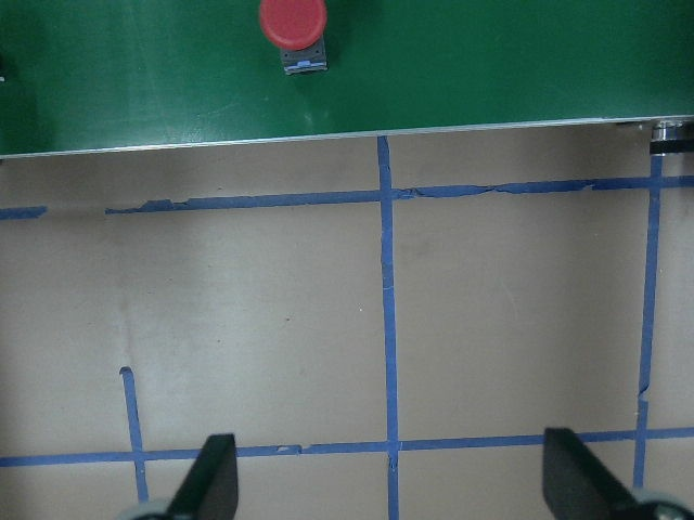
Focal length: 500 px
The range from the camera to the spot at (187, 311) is 0.458 m.
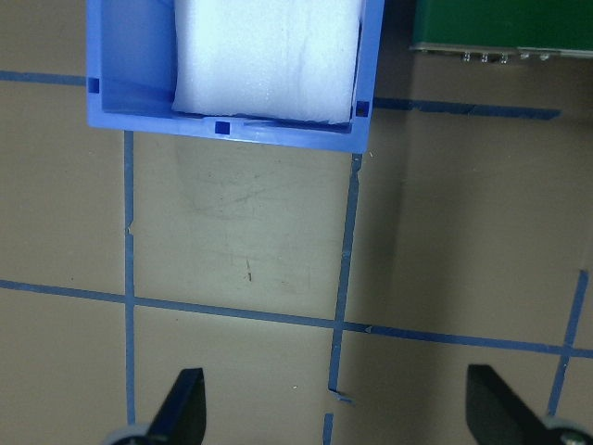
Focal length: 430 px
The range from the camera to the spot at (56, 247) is 0.482 m.
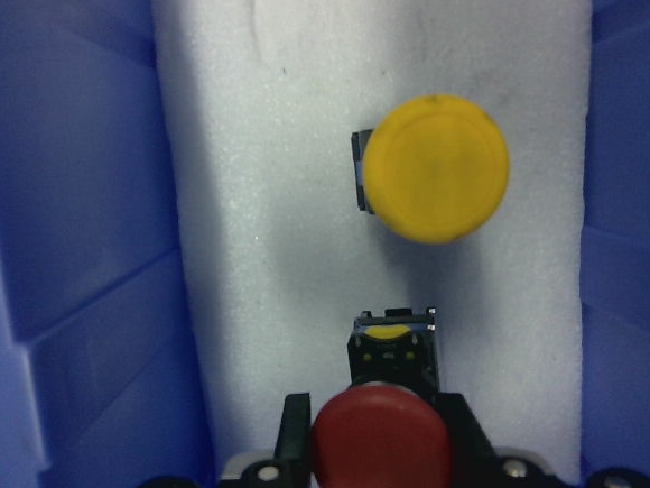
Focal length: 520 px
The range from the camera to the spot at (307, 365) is 0.226 m.
